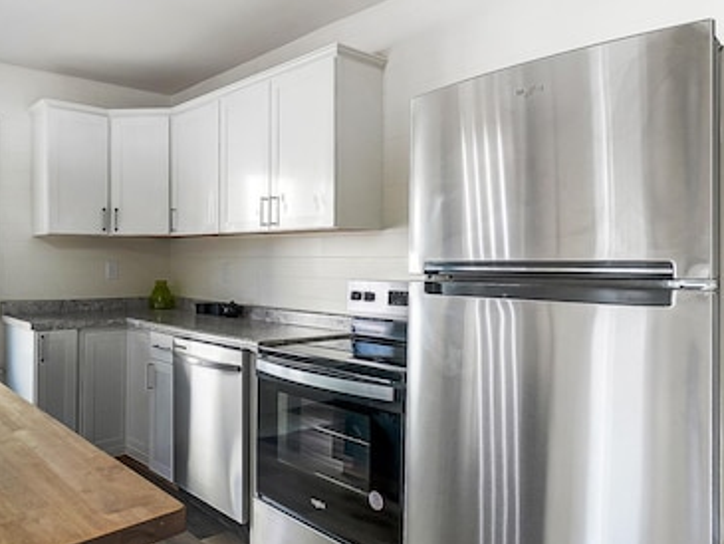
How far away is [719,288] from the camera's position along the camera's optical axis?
50.8 inches

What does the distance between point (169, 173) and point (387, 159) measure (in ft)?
5.22

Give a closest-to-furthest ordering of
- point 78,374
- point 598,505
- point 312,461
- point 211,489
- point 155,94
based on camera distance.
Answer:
point 598,505 < point 312,461 < point 211,489 < point 78,374 < point 155,94

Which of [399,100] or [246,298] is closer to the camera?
[399,100]

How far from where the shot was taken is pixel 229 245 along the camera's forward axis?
12.3ft

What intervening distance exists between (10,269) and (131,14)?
1.80 metres

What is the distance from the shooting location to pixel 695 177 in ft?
4.18

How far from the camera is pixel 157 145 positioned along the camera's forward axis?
362 cm

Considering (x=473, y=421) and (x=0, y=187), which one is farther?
(x=0, y=187)

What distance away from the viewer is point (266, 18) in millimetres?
2984

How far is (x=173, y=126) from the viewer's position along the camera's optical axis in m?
3.61

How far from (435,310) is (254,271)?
6.82 feet

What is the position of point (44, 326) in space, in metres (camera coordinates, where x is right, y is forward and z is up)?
(-1.83, 3.07, -0.31)

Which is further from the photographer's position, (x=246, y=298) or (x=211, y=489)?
(x=246, y=298)

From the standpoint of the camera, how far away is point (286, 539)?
221 cm

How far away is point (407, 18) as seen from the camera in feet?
9.11

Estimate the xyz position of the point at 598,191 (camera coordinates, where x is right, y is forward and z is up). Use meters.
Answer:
(0.52, 1.38, 0.18)

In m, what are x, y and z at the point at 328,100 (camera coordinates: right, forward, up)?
(-0.17, 2.63, 0.77)

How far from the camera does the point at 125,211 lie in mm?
3605

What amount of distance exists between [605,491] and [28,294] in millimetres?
3522

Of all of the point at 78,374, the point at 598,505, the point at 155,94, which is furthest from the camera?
the point at 155,94

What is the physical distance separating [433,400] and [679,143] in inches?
33.3

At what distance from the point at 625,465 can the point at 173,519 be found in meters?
0.99
